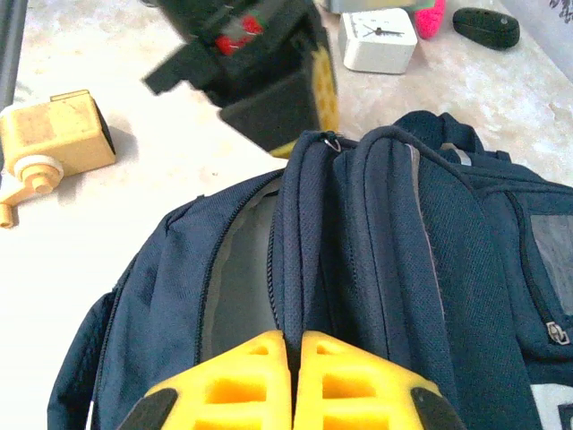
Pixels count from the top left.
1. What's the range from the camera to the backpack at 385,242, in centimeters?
Maybe 12.4 centimetres.
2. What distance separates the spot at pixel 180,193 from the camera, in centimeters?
That's 33.9 centimetres.
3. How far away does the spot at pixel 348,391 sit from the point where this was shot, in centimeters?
About 7.2 centimetres.
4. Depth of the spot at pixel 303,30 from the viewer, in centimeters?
17.4 centimetres or so.
